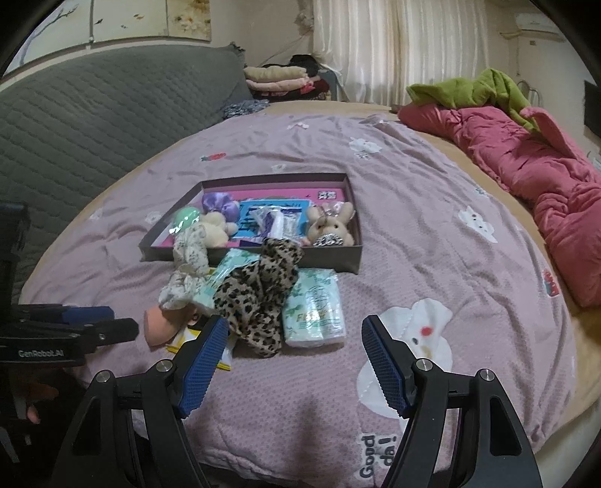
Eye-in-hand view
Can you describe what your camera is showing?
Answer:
Robot grippers face a bed with a pale purplish bunny-patterned sheet, where a dark-rimmed tray of small plush toys and other items sits behind a few loose fabric pieces and packets.
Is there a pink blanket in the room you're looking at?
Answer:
Yes, on the right.
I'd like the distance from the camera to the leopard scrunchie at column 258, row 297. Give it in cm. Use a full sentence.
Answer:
The camera is separated from the leopard scrunchie at column 258, row 297 by 19.3 centimetres.
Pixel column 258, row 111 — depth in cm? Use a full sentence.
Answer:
Looking through the camera, pixel column 258, row 111 is about 128.9 centimetres away.
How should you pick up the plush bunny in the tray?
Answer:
Grip its soft body gently, then lift.
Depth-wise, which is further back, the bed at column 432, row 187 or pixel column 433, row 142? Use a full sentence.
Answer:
Between the bed at column 432, row 187 and pixel column 433, row 142, the object deeper in the scene is pixel column 433, row 142.
